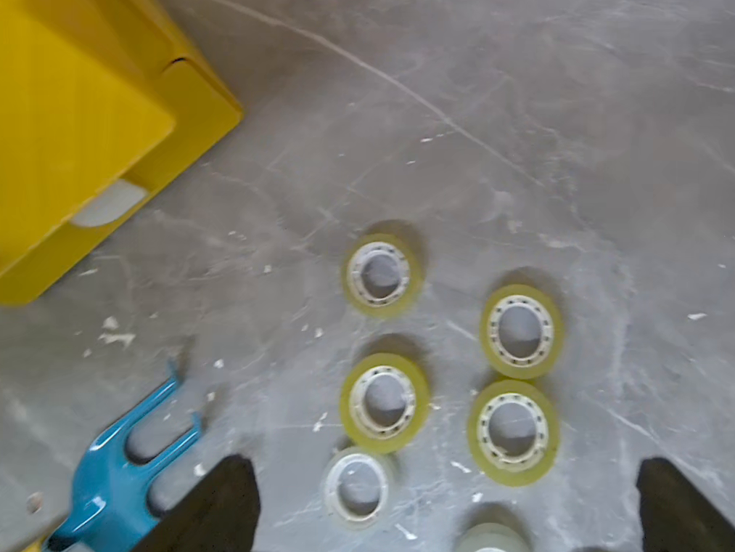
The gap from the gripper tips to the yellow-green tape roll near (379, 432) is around 19 centimetres.
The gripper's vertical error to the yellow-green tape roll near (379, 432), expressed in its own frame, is 14 centimetres down.
